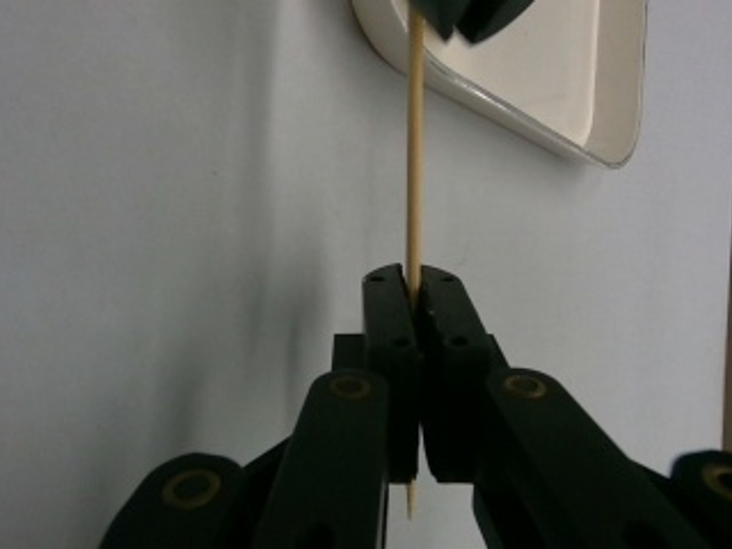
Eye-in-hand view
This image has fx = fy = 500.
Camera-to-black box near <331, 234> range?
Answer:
black box not found
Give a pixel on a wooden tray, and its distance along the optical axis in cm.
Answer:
not visible
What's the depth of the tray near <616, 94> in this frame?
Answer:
20.7 centimetres
